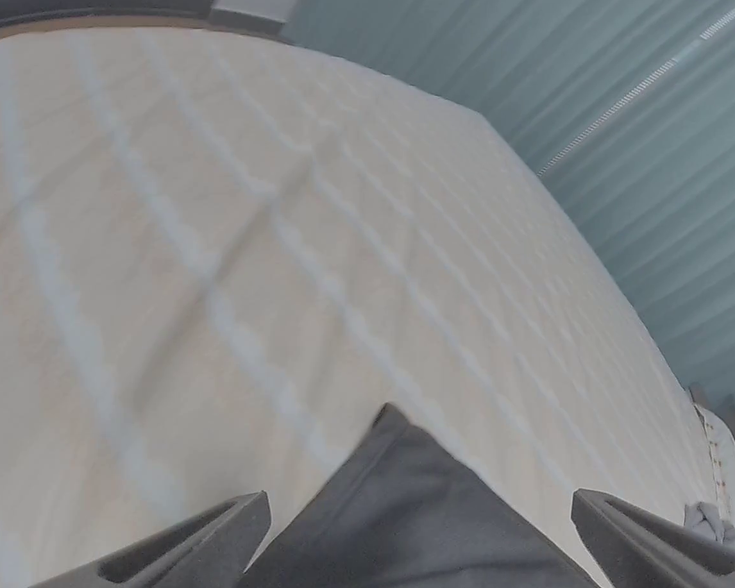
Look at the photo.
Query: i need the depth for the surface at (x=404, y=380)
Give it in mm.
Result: 231 mm from the camera.
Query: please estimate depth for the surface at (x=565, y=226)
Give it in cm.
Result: It's about 91.2 cm away.
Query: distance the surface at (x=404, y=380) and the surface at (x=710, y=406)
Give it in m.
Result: Just about 1.970 m.
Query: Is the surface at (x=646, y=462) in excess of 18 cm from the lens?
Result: yep
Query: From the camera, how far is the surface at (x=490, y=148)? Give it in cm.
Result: Close to 87.9 cm.
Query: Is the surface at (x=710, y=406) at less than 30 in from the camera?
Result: nope
